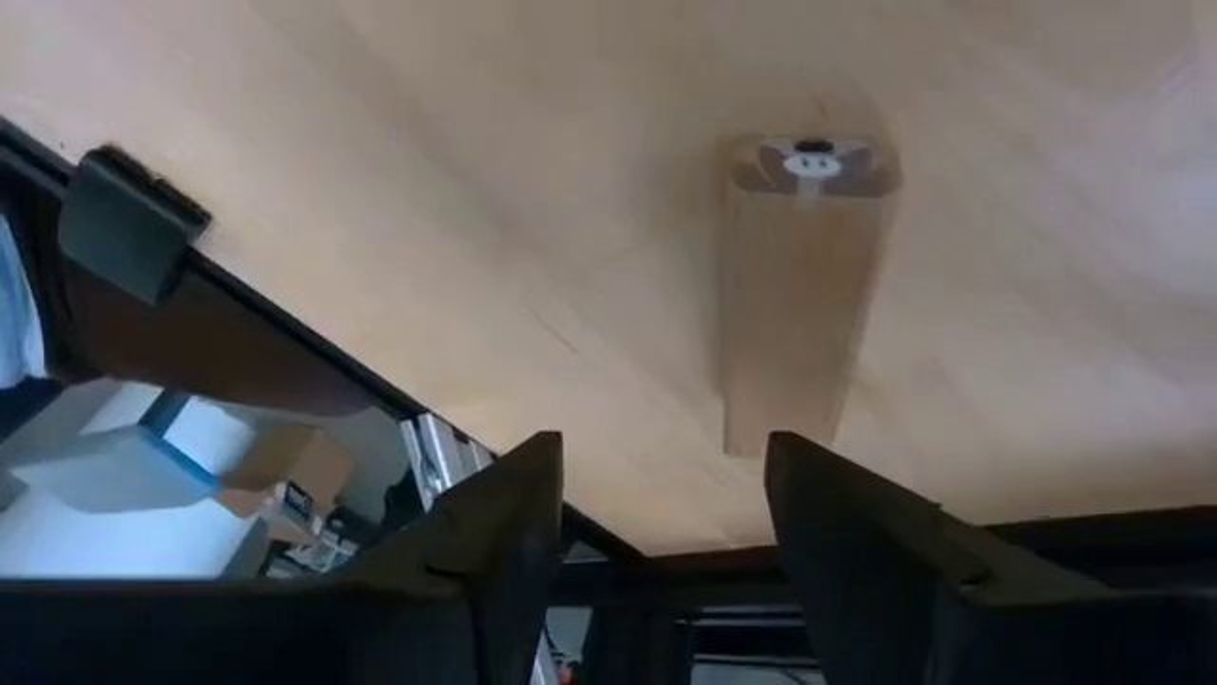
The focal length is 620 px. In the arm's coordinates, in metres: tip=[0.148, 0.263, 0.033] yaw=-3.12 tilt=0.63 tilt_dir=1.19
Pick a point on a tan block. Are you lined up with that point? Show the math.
Tan block: pixel (799, 286)
Spot straight below the gripper: (708, 305)
Error right in the picture ≈ 0.014 m
Error up in the picture ≈ 0.018 m
Picture right, in the arm's axes = (cos(yaw), sin(yaw)) = (cos(-3.12), sin(-3.12)) = (-1.000, -0.022)
Picture up, in the arm's axes = (-sin(yaw), cos(yaw)) = (0.022, -1.000)
Move = error right × picture right + error up × picture up = 0.014 × (-1.000, -0.022) + 0.018 × (0.022, -1.000) = (-0.014, -0.018) m
Target = tip + move = (0.148, 0.263) + (-0.014, -0.018) = (0.134, 0.245) m
Distance to move = √((-0.014)² + (-0.018)²) = 0.023 m
Lined up (within 0.02 m)? 0.023 ≥ 0.02, so no
